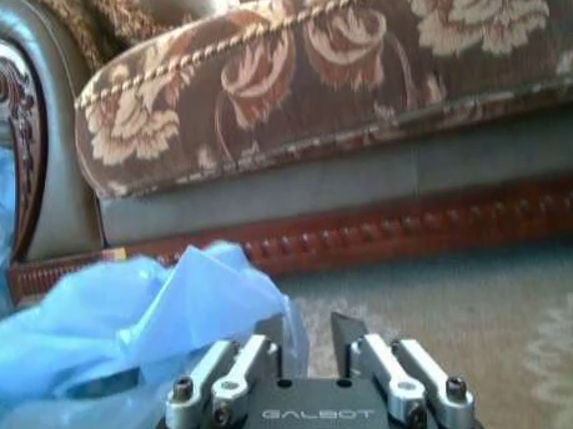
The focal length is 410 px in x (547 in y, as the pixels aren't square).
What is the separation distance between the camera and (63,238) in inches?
35.52

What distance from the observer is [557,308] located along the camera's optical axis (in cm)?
67.2

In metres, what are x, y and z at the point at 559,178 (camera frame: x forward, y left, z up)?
(0.704, -0.476, 0.047)

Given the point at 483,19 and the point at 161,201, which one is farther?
the point at 161,201

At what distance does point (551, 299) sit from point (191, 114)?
2.183ft

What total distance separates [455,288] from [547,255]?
0.667ft

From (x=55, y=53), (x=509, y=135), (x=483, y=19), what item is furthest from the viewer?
(x=55, y=53)

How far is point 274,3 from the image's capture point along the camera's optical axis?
2.286ft

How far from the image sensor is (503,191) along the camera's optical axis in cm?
72.2

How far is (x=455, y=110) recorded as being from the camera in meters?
0.628

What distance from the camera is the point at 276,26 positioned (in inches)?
26.66

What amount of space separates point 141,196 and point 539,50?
733 millimetres

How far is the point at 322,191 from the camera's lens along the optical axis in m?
0.780

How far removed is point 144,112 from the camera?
28.79 inches

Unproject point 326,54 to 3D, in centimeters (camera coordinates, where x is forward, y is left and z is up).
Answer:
(65.9, -6.5, 19.7)

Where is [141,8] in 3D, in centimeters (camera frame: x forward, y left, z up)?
(85.4, 31.0, 33.2)

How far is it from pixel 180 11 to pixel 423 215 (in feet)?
2.027

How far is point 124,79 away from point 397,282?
61.9 centimetres

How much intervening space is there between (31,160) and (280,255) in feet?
1.845

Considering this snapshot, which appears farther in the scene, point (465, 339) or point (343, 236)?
point (343, 236)

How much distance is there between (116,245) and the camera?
2.920 ft

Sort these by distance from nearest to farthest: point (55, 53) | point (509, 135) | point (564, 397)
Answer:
point (564, 397) → point (509, 135) → point (55, 53)

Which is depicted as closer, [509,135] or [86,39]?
[509,135]
